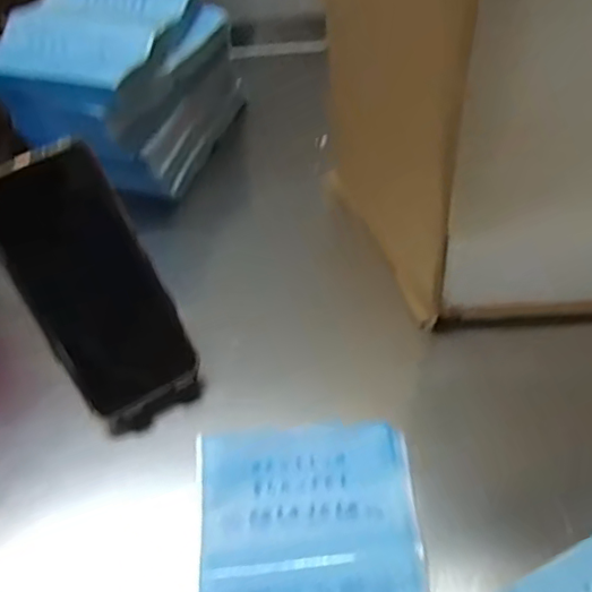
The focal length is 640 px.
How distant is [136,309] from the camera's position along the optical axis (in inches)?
16.32

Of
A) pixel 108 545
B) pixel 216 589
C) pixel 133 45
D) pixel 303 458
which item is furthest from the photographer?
pixel 108 545

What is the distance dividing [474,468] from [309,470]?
36.4 cm

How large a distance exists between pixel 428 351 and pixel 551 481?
183 mm

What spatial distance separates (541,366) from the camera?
0.645 m

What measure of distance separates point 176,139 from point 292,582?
36.8 cm

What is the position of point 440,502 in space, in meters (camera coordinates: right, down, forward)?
(0.161, 0.229, 0.697)

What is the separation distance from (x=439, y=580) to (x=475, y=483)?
4.46 inches

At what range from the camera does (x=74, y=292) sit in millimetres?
398

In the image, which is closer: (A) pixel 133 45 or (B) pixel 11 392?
(A) pixel 133 45

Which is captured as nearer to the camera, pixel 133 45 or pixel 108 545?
pixel 133 45

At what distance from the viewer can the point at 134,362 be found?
0.414 metres

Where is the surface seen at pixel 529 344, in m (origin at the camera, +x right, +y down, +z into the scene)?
(0.237, 0.050, 0.651)

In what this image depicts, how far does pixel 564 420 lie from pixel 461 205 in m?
0.264

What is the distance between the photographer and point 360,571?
33.8 cm

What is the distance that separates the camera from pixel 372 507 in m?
0.364

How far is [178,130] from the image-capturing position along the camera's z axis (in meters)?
0.547

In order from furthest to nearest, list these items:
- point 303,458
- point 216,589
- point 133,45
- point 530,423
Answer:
1. point 530,423
2. point 133,45
3. point 303,458
4. point 216,589

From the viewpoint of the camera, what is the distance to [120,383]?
1.345 feet

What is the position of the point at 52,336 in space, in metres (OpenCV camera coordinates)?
(-0.149, 0.025, 0.392)

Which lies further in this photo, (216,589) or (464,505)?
(464,505)

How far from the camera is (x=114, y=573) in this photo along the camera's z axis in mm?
773

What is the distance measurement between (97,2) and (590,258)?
0.449 m
